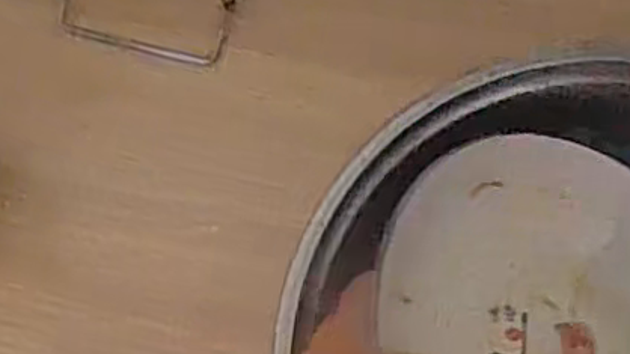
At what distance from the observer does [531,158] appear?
43.3cm

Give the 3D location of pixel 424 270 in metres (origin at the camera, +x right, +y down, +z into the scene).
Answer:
(0.047, 0.040, 0.399)

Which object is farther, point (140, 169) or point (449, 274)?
point (140, 169)

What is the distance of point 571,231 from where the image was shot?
16.98 inches

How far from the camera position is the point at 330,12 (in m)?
0.579

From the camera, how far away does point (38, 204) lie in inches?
22.32

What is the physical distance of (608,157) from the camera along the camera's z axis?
0.440 meters

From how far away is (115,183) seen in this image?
0.560 metres

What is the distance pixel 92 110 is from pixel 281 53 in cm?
11.6

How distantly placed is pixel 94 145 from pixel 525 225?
10.68 inches

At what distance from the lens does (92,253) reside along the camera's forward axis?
548 mm

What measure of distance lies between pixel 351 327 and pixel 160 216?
0.209m

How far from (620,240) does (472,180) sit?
0.263 feet

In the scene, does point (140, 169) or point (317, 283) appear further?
point (140, 169)

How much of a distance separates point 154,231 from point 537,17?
0.279 meters

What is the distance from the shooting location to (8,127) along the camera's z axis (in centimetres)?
58.8

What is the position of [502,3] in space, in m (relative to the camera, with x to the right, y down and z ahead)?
(0.122, -0.112, 0.600)

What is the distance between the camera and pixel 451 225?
41.2 cm

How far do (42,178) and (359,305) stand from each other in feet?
0.898

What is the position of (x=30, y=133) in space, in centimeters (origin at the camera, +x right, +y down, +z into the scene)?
(-16.7, -2.5, 58.5)

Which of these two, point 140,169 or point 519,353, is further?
point 140,169
